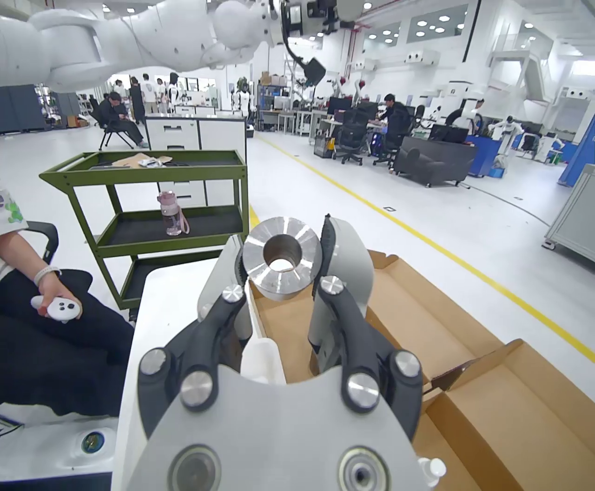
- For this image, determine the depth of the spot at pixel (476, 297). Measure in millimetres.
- About 1340 mm.
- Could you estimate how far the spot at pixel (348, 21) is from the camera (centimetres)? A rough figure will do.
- About 37 cm.
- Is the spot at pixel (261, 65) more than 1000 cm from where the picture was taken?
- No.
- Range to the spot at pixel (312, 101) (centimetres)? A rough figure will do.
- About 538 cm.
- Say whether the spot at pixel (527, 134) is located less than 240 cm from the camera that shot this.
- No.
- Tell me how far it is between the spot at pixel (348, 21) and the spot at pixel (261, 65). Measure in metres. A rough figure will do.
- About 6.52 m.
